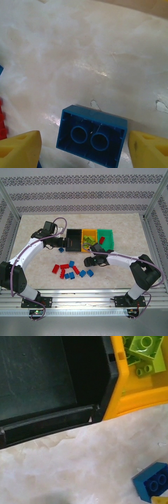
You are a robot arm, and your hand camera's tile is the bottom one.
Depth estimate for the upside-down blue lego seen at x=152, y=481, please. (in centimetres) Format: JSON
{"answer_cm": 29.1}
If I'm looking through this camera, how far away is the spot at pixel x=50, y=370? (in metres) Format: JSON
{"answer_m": 0.260}
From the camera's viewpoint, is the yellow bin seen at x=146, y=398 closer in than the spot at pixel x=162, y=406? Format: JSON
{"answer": true}
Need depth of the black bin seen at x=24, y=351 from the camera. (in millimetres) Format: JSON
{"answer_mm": 248}
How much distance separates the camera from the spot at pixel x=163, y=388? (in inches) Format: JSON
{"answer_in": 10.9}
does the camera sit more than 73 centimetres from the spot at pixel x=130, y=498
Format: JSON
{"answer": false}
